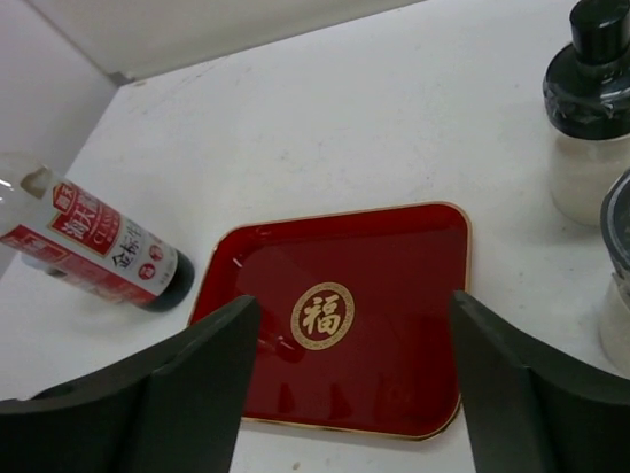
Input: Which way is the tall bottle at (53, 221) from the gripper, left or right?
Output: left
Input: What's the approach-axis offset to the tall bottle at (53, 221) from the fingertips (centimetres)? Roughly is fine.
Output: 14 centimetres
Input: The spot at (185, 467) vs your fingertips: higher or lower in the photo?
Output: lower
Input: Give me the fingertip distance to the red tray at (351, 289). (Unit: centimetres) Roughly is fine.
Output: 20 centimetres
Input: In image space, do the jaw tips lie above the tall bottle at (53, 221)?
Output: no
